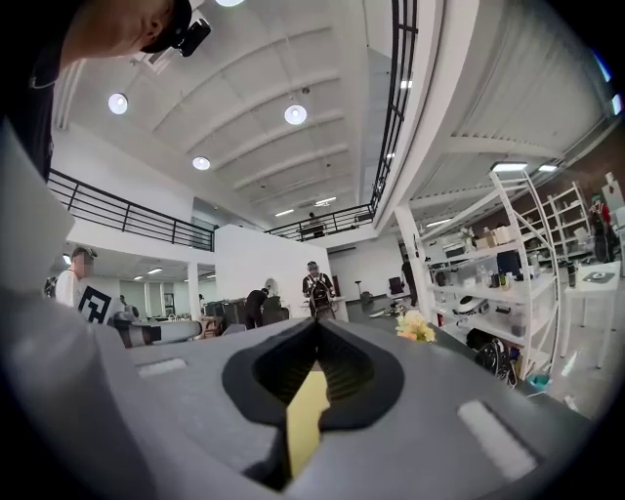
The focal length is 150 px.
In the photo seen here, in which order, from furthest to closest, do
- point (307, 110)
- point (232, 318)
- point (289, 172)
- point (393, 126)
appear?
point (289, 172), point (307, 110), point (232, 318), point (393, 126)

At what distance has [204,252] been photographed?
424.0 centimetres

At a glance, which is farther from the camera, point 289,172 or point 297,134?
point 289,172

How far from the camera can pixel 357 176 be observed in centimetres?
580.7

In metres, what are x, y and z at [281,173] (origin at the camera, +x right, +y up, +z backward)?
(-1.548, 3.288, -6.182)

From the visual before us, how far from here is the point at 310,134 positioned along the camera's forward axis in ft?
15.53

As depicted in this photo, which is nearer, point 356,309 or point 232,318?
point 232,318

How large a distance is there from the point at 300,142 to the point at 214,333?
6810 mm

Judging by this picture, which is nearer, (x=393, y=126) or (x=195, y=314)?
(x=393, y=126)

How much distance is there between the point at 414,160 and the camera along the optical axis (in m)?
1.59

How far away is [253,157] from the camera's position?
5.18 m

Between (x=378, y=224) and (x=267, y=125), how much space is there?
16.556ft

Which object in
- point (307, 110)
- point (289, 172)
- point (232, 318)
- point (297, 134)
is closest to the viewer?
point (232, 318)

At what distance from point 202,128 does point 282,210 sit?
5.82 m

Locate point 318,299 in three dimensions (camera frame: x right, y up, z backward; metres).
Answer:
(0.051, -0.938, -2.484)

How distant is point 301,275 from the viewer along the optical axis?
381.2 centimetres

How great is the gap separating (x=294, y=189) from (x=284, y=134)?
10.228ft

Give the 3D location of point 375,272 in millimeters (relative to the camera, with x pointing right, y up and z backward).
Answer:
(2429, -1108, -5703)

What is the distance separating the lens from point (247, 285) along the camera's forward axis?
4.06 metres

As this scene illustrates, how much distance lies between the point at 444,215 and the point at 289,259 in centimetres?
546.7

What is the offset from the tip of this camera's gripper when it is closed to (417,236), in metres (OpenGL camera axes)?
(1.924, 0.223, -2.350)

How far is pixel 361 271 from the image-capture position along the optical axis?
229.38 inches

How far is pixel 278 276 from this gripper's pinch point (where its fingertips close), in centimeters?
402.2

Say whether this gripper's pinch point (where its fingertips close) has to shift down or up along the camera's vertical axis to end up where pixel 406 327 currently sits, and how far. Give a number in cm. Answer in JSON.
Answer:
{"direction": "down", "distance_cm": 22.8}

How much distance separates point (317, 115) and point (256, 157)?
9.458 ft

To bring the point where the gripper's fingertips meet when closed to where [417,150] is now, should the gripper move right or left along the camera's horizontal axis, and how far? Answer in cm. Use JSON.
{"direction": "right", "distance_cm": 128.0}

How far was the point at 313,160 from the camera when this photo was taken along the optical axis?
581.7cm
